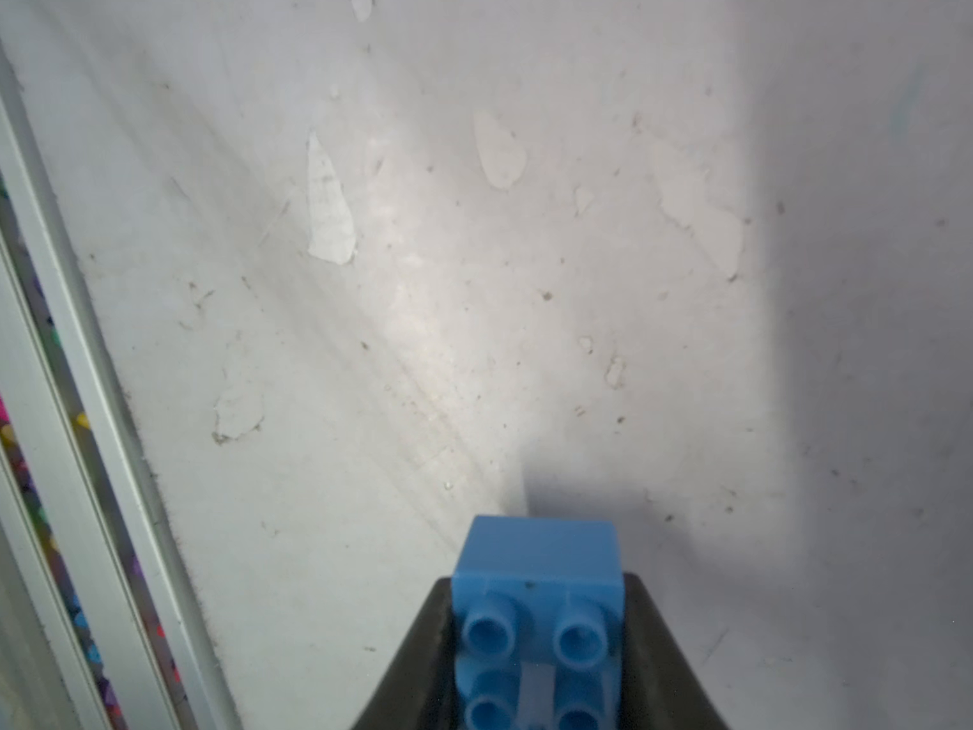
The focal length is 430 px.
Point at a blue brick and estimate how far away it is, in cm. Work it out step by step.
Position in the image: (538, 590)
Edges: (459, 632), (621, 632)
Span in the image = 621 - 459 = 162 px
Physical span: about 2.9 cm
Depth = focal length * physical span / span in the image = 430 * 2.9 / 162 = 7.7 cm
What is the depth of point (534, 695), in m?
0.079
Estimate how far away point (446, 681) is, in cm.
7.7
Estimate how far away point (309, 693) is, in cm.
13.9
